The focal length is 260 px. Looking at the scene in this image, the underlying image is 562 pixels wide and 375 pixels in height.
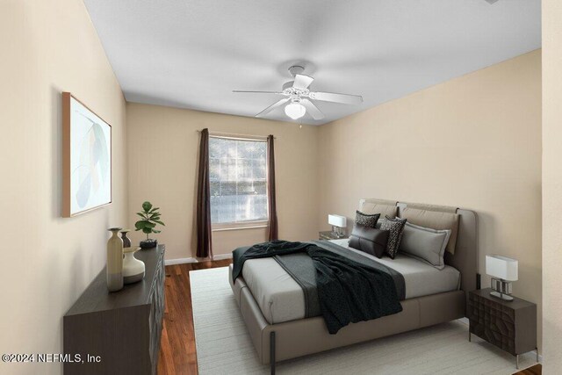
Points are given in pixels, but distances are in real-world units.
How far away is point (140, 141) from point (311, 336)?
13.0 feet

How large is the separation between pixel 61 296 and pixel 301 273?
69.9 inches

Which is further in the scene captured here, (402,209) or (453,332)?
(402,209)

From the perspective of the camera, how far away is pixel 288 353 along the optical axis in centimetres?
206

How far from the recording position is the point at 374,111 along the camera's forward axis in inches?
167

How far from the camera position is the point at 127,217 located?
4168mm

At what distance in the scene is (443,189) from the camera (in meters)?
3.15

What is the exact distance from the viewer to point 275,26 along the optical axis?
209 cm

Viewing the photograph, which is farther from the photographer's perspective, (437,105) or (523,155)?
(437,105)

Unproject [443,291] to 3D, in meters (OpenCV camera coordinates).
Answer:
(1.68, 1.07, 2.67)

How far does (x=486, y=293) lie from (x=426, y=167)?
158 centimetres

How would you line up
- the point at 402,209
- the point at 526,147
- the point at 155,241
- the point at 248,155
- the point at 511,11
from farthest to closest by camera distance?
the point at 248,155 → the point at 402,209 → the point at 155,241 → the point at 526,147 → the point at 511,11

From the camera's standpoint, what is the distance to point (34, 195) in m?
1.19

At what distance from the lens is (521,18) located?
1.90 m

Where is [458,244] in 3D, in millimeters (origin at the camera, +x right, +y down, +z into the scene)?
(1956, 628, 2850)

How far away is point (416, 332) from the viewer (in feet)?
8.57

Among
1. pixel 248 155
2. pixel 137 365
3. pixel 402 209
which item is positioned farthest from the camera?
pixel 248 155

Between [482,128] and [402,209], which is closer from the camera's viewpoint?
[482,128]

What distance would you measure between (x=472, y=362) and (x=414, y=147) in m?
2.45

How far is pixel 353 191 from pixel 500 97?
2526 mm

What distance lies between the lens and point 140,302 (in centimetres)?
157

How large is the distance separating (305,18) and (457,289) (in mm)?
3004

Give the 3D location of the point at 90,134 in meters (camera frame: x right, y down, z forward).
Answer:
(-1.40, -0.39, 1.91)
